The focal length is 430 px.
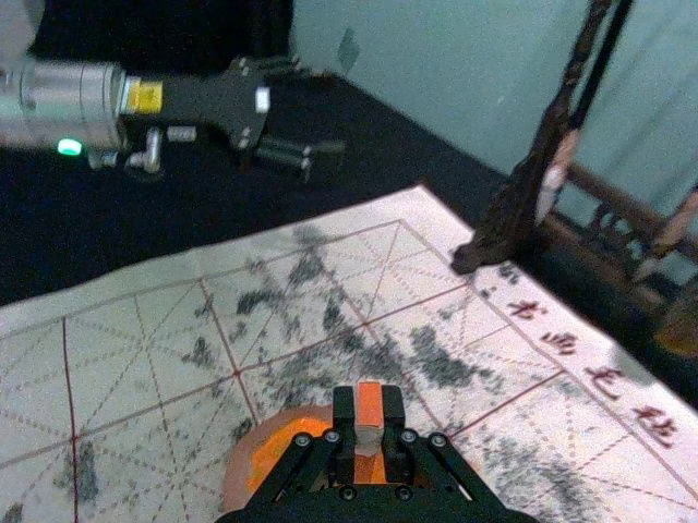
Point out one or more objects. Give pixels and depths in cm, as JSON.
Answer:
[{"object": "dish", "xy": [249, 464], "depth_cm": 22.5}, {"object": "block", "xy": [370, 411], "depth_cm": 15.1}]

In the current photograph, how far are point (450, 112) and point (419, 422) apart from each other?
40.8cm

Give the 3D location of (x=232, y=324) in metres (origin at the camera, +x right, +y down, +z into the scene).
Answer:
(-0.083, 0.046, 0.314)

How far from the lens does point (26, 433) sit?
248 millimetres

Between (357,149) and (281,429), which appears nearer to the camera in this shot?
(281,429)

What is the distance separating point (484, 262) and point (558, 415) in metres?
0.146

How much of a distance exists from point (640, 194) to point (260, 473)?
37.4 centimetres

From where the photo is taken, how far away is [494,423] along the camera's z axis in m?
0.261

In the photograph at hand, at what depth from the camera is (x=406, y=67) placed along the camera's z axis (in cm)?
59.2

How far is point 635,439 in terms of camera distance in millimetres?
253

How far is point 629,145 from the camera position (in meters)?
0.366

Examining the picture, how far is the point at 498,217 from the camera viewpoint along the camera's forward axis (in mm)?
340

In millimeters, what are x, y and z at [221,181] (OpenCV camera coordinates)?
(-133, -86, 461)

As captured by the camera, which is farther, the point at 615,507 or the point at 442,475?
the point at 615,507

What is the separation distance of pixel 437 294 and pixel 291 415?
0.512ft

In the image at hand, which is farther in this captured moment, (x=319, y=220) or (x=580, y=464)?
(x=319, y=220)

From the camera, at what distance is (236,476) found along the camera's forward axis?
222 millimetres

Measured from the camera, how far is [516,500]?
227 mm
